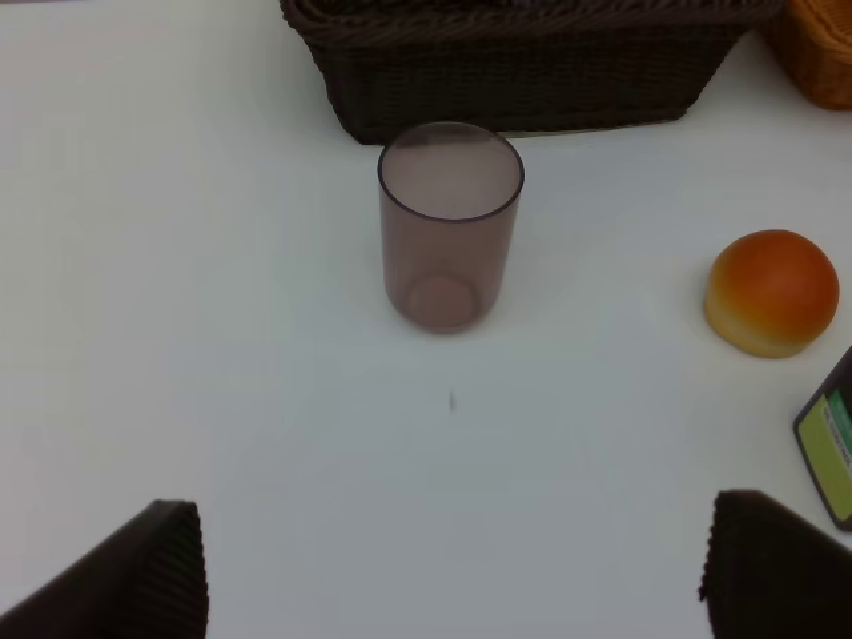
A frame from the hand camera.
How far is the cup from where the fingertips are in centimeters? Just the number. 24.0
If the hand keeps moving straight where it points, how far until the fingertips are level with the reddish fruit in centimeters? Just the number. 27.4
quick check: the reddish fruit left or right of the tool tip right
